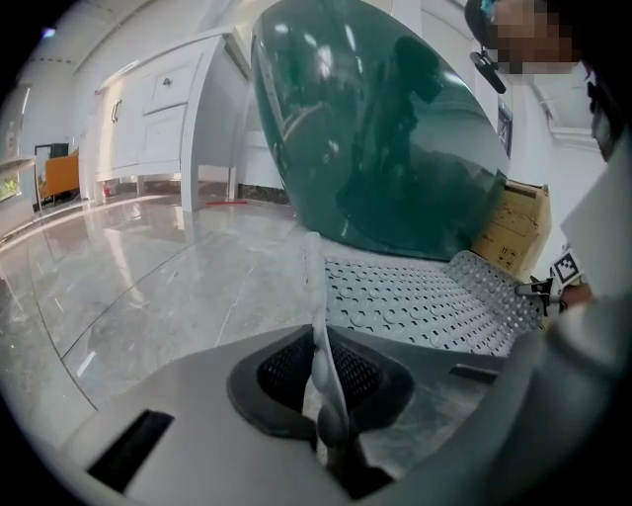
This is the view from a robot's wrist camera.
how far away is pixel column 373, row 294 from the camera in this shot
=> Approximately 24.4 cm.
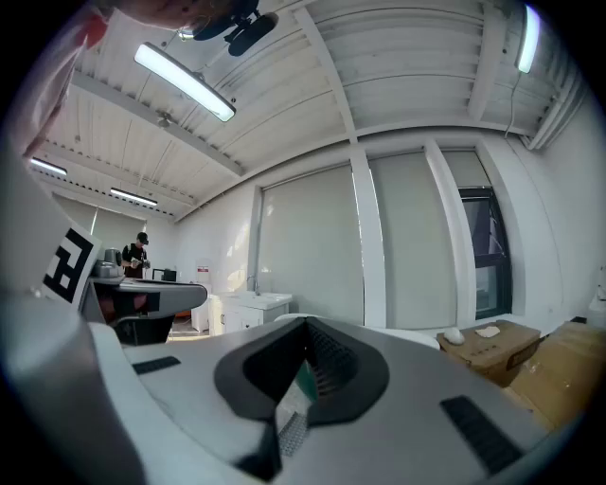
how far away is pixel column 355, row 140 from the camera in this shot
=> Approximately 154.2 cm.
